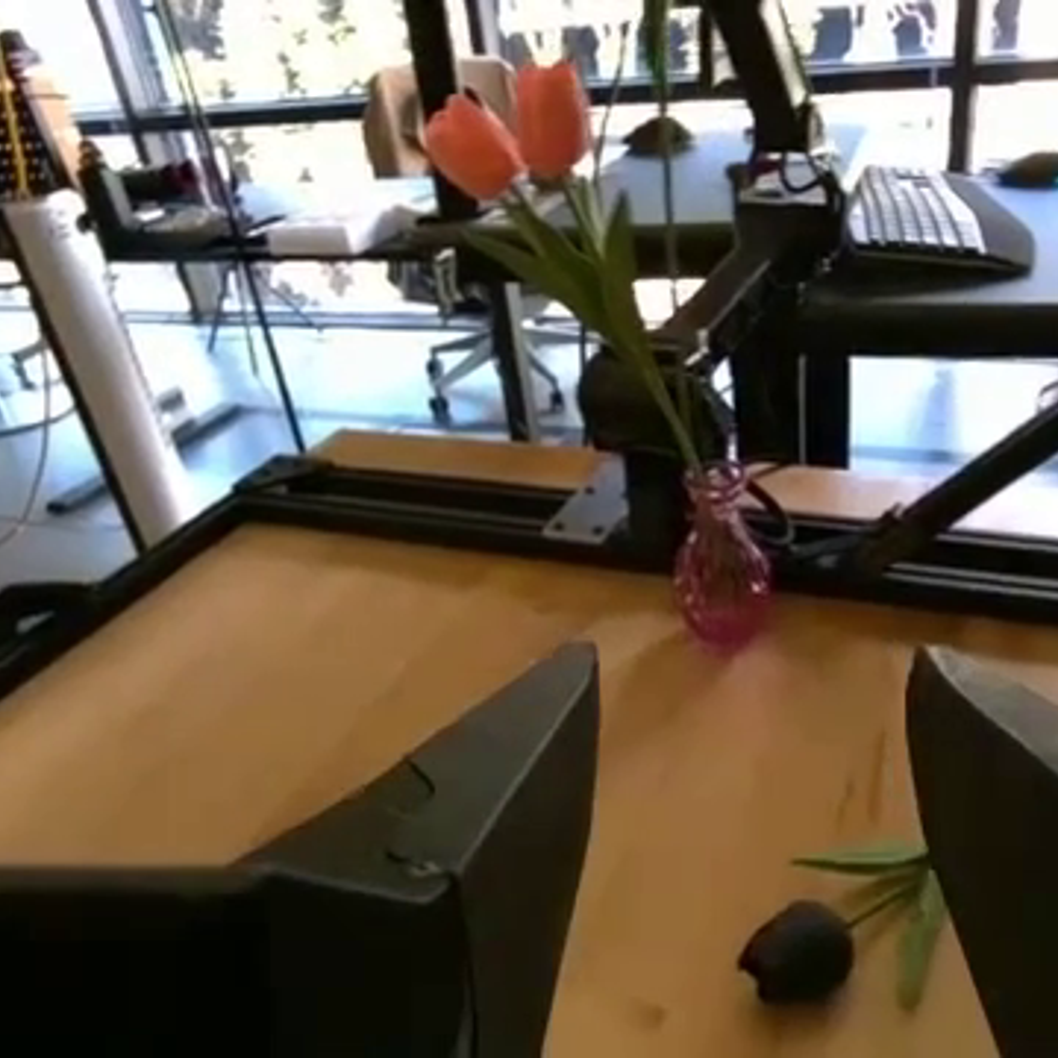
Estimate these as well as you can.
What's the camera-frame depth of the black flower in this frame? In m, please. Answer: 0.378m
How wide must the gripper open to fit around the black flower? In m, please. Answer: 0.044m
